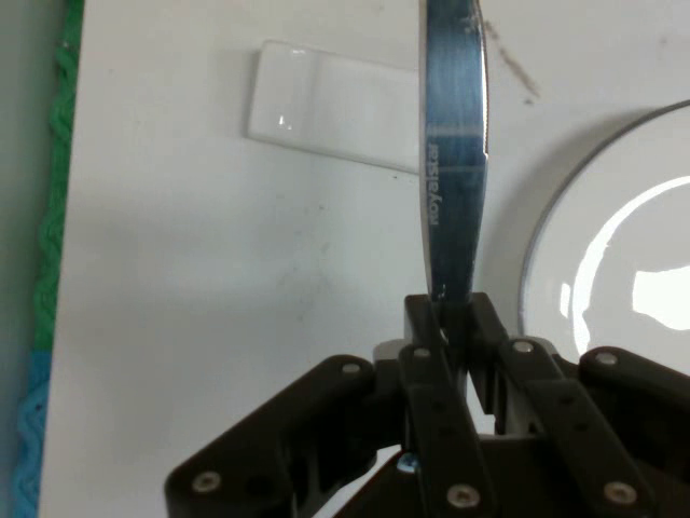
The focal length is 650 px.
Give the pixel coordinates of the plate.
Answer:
[615, 248]

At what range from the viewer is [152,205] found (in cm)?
31.8

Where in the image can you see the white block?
[329,105]

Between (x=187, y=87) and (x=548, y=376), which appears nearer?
(x=548, y=376)

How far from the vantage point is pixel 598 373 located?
0.143m

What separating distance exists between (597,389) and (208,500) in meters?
0.087

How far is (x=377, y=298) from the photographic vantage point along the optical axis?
0.312m

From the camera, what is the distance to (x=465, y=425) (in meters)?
0.112

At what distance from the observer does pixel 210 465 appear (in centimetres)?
11.0

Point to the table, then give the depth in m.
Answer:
(216, 324), 0.318 m

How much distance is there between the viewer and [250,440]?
0.386ft

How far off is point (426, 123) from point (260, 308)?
0.169 m

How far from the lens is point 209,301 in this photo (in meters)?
0.317

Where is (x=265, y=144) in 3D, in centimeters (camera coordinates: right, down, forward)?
(-3.8, -5.5, 31.4)

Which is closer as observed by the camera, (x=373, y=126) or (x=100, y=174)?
(x=373, y=126)

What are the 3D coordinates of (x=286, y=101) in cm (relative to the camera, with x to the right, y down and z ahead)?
(-2.7, -7.2, 29.9)

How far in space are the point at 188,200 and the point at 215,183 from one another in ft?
0.050

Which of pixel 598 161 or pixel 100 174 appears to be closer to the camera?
pixel 598 161

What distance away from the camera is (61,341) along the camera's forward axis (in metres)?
0.322

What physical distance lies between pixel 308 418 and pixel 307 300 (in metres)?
0.189
